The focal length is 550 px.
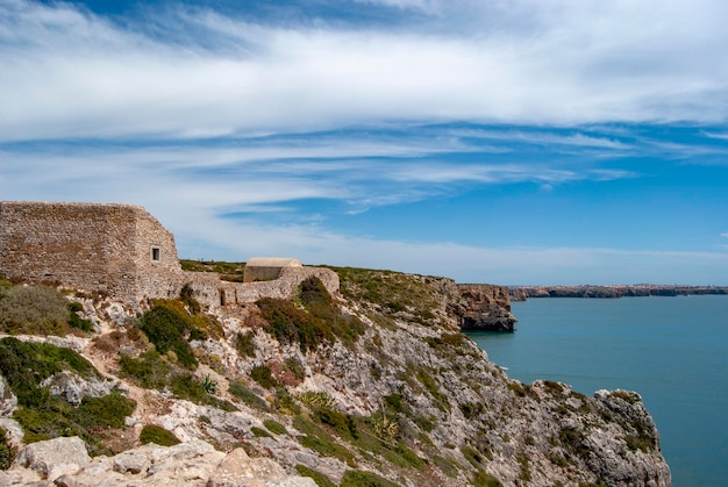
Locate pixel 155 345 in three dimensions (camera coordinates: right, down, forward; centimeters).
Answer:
(-904, 443, 2370)

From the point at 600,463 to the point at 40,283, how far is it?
150ft

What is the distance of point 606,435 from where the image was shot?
50938mm

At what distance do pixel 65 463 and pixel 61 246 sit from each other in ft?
47.8

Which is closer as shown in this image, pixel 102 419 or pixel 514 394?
pixel 102 419

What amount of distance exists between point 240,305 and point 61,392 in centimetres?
1747

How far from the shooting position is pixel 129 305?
2467 cm

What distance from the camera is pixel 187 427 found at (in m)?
18.7

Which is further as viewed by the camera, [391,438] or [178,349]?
[391,438]

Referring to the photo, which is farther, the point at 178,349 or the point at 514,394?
the point at 514,394

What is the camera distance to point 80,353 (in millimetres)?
19953

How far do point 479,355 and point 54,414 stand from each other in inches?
1860

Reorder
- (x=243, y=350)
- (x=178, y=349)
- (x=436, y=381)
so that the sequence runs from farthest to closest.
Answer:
(x=436, y=381) → (x=243, y=350) → (x=178, y=349)

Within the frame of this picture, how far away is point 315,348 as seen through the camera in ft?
120

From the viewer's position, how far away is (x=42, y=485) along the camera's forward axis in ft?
38.7

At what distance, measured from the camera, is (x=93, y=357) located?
67.1 feet

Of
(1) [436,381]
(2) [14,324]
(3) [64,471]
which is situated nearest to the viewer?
(3) [64,471]

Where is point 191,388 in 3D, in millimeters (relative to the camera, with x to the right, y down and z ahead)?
(-6839, 5757, 21688)

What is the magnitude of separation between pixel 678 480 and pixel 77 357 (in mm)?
55012

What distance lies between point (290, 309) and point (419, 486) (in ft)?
46.9

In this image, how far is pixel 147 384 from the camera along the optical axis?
20359mm

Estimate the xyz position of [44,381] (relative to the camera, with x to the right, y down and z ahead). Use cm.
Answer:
(-967, 419, 1659)

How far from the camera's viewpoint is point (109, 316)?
77.0 ft
